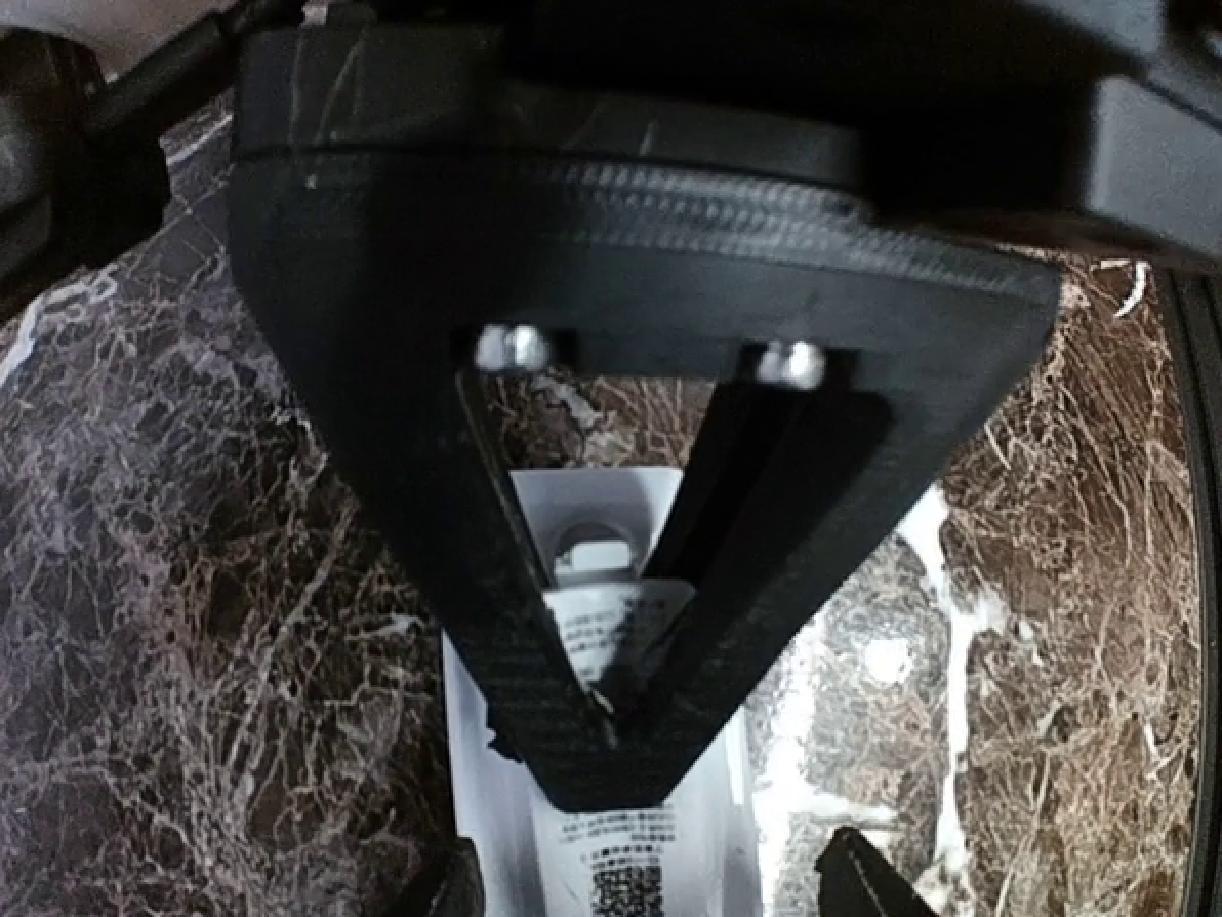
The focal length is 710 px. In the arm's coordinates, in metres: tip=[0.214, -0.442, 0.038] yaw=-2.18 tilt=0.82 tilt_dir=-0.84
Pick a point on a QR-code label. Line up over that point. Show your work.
QR-code label: pixel (626, 893)
Going straight down, the gripper lands at: (655, 868)
Error right in the picture ≈ -0.005 m
Error up in the picture ≈ -0.003 m
Picture right, in the arm's axes = (cos(yaw), sin(yaw)) = (cos(-2.18), sin(-2.18)) = (-0.572, -0.820)
Picture up, in the arm's axes = (-sin(yaw), cos(yaw)) = (0.820, -0.572)
Move = error right × picture right + error up × picture up = -0.005 × (-0.572, -0.820) + (-0.003) × (0.820, -0.572) = (0.000, 0.006) m
New position = tip + move = (0.214, -0.442) + (0.000, 0.006) = (0.214, -0.436) m
Length of the move = √(0.000² + 0.006²) = 0.006 m
Lined up to begin with (within 0.02 m)? 0.006 < 0.02, so yes
